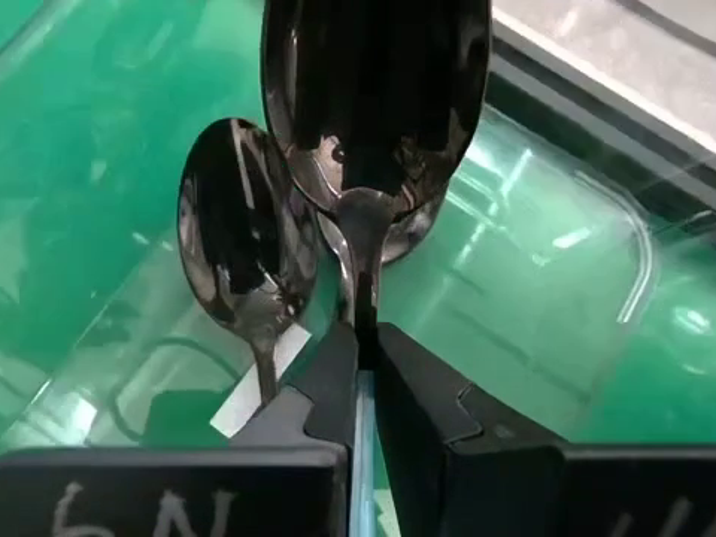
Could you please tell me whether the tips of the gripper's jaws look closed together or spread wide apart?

Closed together

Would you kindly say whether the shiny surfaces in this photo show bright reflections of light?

Yes, several bright reflections

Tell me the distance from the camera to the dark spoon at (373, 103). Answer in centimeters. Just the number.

9.4

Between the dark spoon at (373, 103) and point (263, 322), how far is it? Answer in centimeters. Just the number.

7.0

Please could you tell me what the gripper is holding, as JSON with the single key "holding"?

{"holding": "spoon"}

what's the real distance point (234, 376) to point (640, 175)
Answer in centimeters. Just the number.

15.4

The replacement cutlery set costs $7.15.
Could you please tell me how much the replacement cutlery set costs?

$7.15

